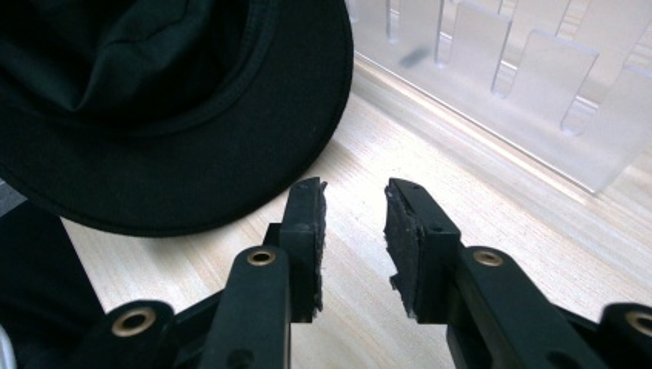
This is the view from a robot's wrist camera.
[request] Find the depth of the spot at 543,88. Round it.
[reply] 16 cm
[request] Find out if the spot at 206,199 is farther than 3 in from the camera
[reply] yes
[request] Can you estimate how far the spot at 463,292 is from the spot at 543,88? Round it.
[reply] 14 cm
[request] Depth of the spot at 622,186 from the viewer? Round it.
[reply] 18 cm
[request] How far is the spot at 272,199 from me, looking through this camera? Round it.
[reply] 19 cm
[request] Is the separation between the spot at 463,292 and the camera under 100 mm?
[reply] yes
